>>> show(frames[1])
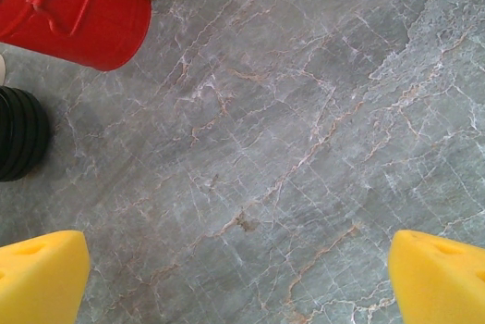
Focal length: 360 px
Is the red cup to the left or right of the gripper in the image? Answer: left
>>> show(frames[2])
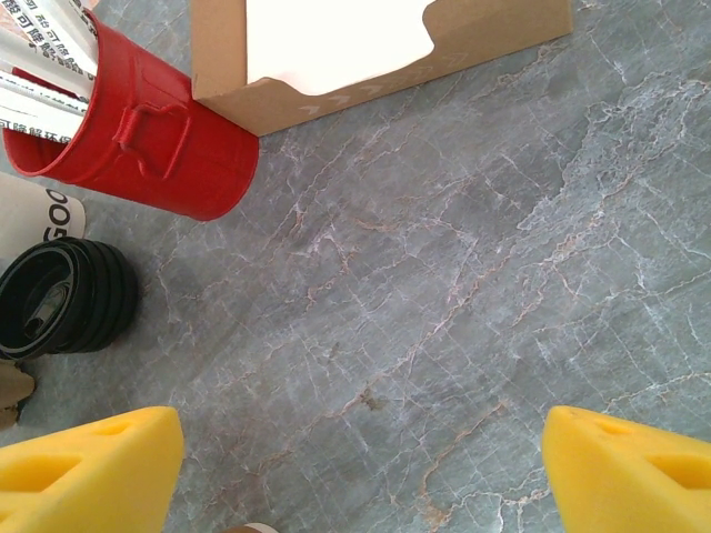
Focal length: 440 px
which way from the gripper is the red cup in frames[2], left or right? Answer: left
